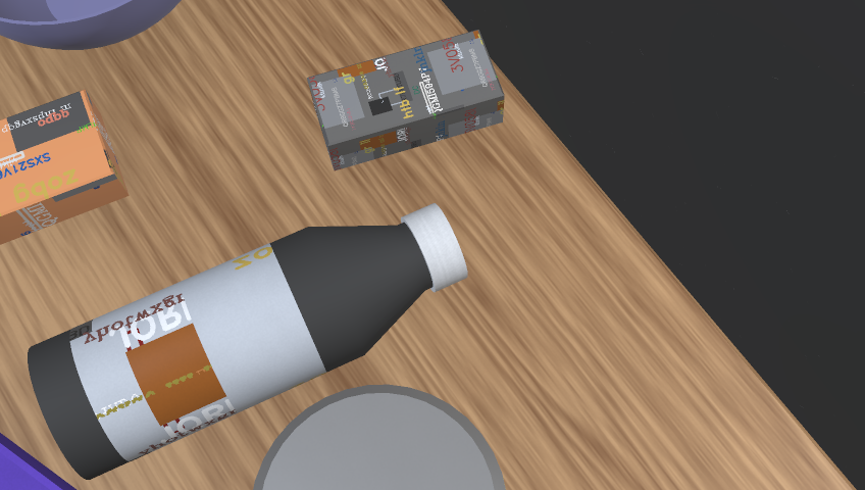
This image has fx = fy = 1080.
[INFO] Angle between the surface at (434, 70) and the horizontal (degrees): 0
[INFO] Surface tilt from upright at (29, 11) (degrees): 46
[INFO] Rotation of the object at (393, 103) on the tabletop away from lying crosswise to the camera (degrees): 17
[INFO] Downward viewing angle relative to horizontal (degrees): 68
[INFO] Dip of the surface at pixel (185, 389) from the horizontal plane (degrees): 43
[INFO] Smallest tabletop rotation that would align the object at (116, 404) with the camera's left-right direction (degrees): 25
